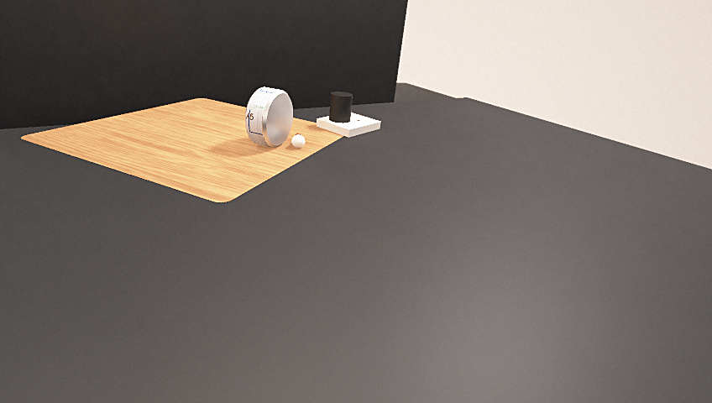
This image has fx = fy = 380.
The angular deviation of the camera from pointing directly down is 63°.
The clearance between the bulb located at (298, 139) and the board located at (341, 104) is 8.5 centimeters.
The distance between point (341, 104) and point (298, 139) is 13.4 centimeters.
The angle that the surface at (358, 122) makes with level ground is 1°.
